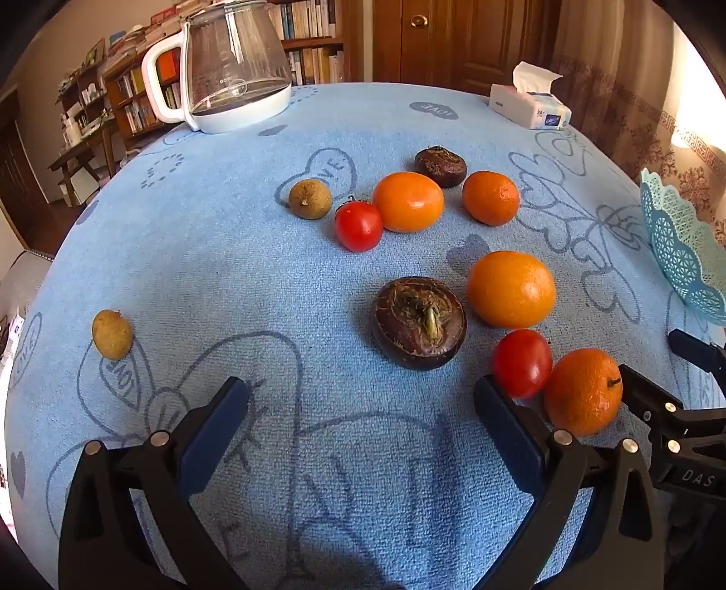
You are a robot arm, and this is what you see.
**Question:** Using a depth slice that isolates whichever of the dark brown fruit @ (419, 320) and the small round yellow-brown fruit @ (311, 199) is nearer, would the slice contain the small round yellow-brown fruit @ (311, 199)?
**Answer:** No.

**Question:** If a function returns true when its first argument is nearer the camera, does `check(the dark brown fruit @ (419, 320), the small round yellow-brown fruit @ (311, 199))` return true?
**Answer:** Yes.

